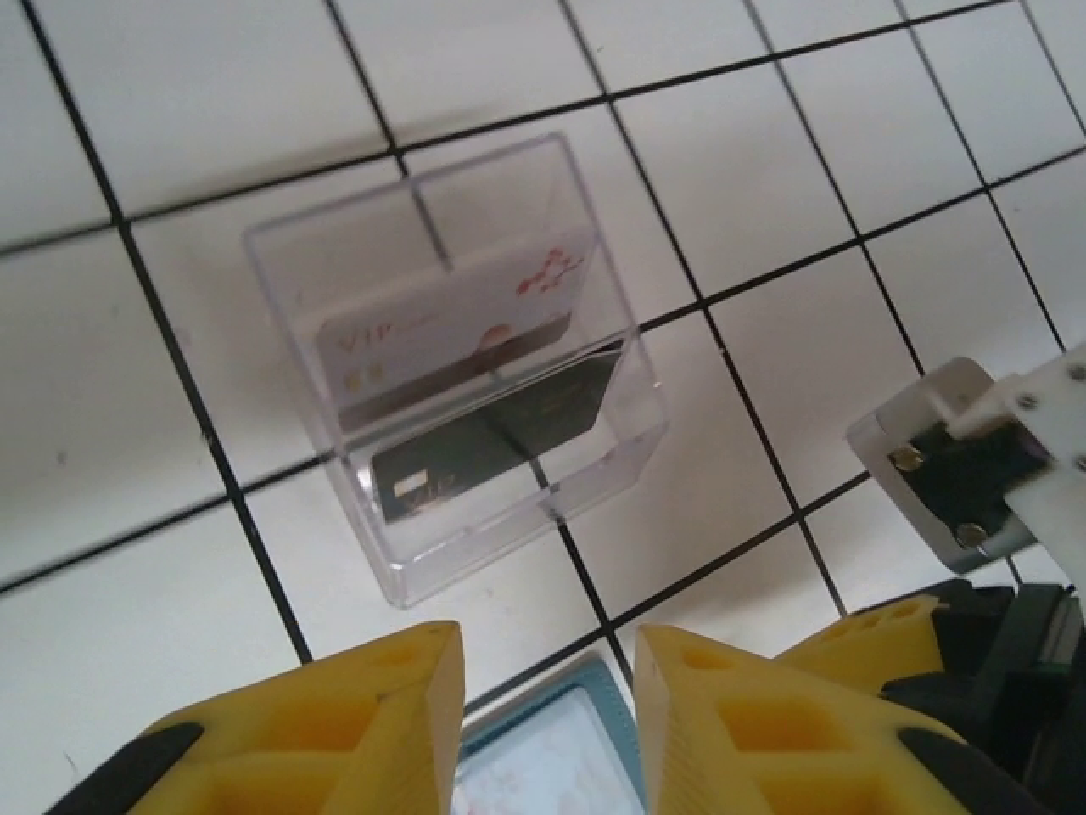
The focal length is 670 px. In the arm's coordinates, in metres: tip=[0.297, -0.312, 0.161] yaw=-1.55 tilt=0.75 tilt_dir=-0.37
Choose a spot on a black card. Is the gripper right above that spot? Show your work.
Black card: at (511, 432)
Spot straight below the gripper: (401, 599)
Error right in the picture ≈ 0.028 m
Error up in the picture ≈ 0.053 m
Picture right, in the arm's axes = (cos(yaw), sin(yaw)) = (cos(-1.55), sin(-1.55)) = (0.021, -1.000)
Picture up, in the arm's axes = (-sin(yaw), cos(yaw)) = (1.000, 0.021)
Move = error right * picture right + error up * picture up = 0.028 * (0.021, -1.000) + 0.053 * (1.000, 0.021) = (0.054, -0.027) m
Target = tip + move = (0.297, -0.312) + (0.054, -0.027) = (0.351, -0.339) m
Length of the move = sqrt(0.054^2 + (-0.027)^2) = 0.060 m
Lined up (within 0.02 m)? 0.060 >= 0.02, so no
